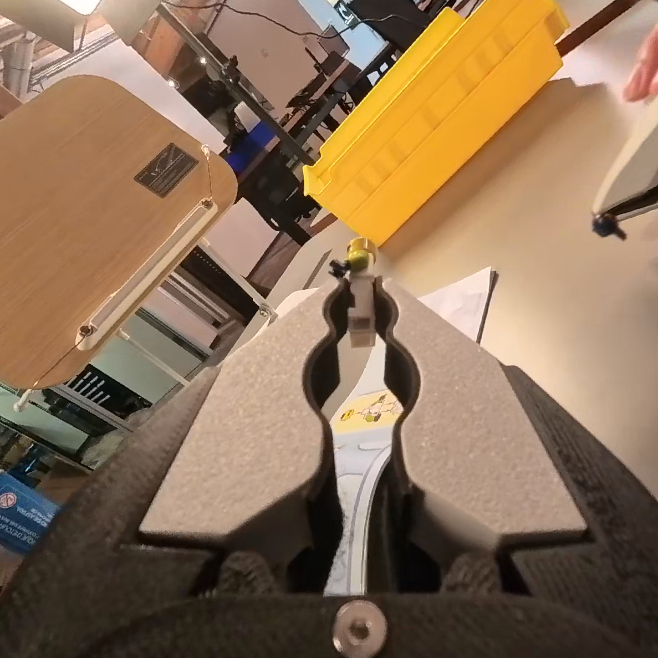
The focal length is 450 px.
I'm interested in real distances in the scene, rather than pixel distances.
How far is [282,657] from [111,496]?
0.124ft

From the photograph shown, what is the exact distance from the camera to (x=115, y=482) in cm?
7.4

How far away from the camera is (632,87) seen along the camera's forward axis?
7.26 inches

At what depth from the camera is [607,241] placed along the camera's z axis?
0.23 metres

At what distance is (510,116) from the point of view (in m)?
0.45

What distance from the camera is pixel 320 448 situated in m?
0.08

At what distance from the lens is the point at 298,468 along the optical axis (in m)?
0.07

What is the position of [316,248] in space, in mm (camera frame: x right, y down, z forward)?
(-17, -137, 762)

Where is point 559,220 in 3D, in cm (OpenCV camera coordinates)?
(14.9, -7.0, 27.6)

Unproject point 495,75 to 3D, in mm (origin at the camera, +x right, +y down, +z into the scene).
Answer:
(167, -251, 427)

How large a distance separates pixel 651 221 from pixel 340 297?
19.0cm

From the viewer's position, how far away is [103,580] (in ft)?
0.20

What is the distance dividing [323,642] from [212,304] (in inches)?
200.54

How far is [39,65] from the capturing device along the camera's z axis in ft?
14.06

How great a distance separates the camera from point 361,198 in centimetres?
47.6
